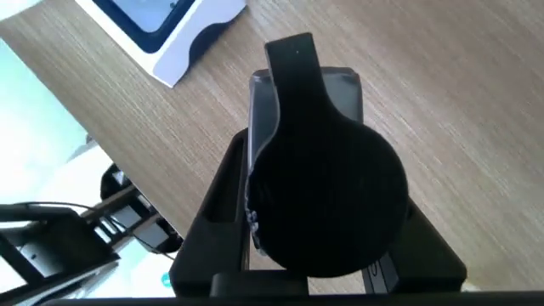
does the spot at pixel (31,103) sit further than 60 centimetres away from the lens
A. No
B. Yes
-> B. Yes
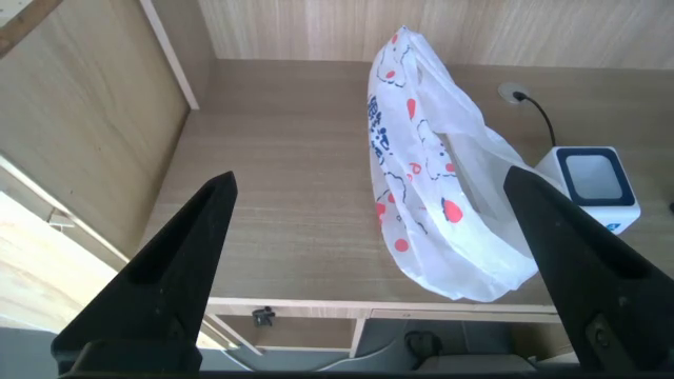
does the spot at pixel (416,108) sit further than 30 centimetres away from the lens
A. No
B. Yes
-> B. Yes
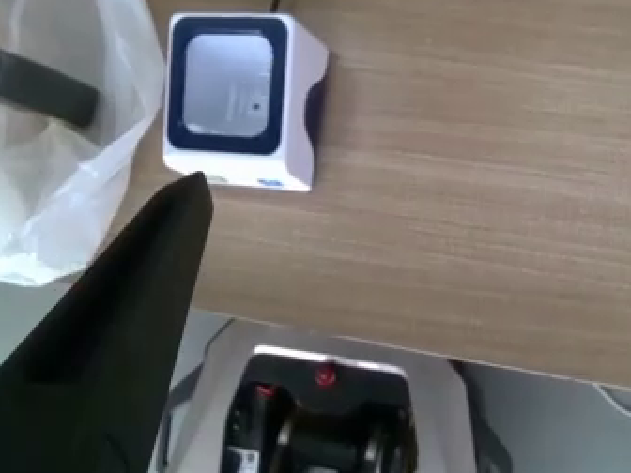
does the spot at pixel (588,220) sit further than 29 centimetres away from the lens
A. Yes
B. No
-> A. Yes
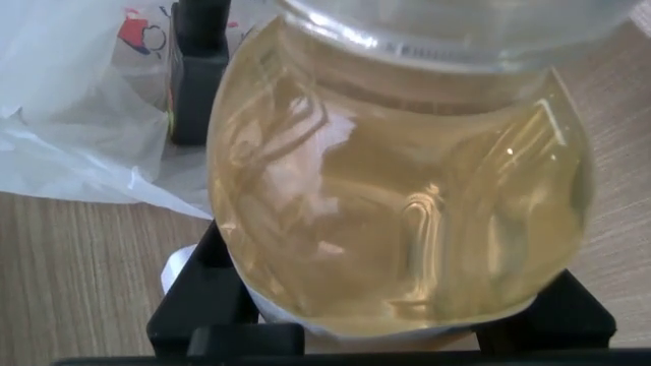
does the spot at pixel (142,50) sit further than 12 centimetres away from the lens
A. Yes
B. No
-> A. Yes
